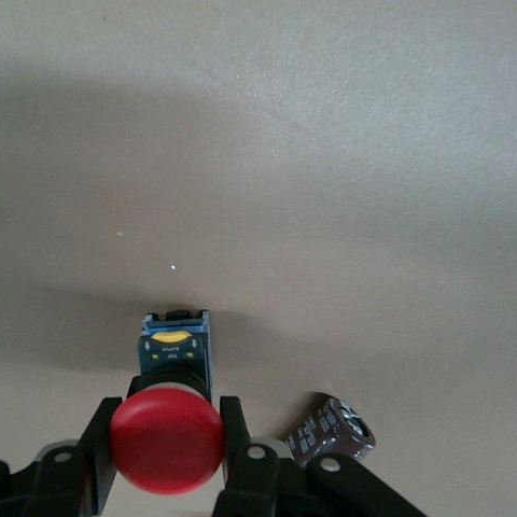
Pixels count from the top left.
Prompt: will need to grip the red button seen at (166, 430), how wide is it
A: 0.035 metres B: 0.064 metres
Response: A

Prompt: Tell me the distance from the viewpoint to the yellow button seen at (178, 336).
A: 0.101 metres B: 0.160 metres
Response: B

Prompt: What's the distance from my viewpoint to the capacitor?
A: 0.120 metres B: 0.580 metres C: 0.343 metres D: 0.203 metres
Response: D

